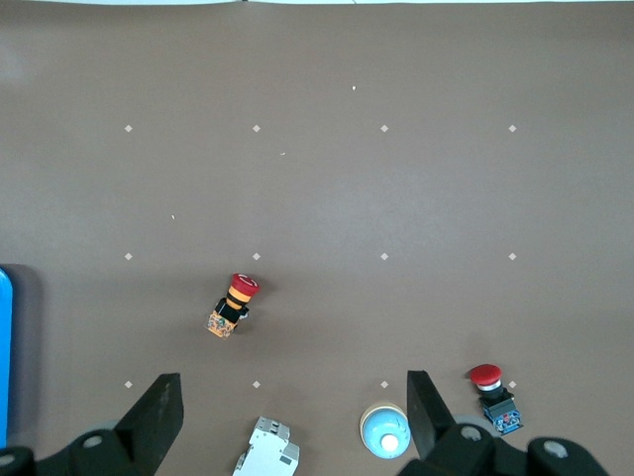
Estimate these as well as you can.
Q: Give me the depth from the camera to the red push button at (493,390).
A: Around 18 inches.
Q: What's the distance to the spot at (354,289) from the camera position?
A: I'd estimate 20 inches.
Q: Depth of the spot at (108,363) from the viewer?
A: Maybe 20 inches.
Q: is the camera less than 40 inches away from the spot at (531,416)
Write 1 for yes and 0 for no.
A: 1
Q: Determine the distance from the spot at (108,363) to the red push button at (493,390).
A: I'd say 20 inches.
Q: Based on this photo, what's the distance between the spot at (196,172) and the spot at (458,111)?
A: Approximately 14 inches.
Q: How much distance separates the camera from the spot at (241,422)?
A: Looks like 20 inches.
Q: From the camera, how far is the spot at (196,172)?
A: 20 inches or so.
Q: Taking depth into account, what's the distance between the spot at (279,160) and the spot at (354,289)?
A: Estimated: 8 inches.
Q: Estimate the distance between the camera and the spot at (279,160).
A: That's 20 inches.
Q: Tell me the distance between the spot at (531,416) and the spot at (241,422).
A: The distance is about 15 inches.
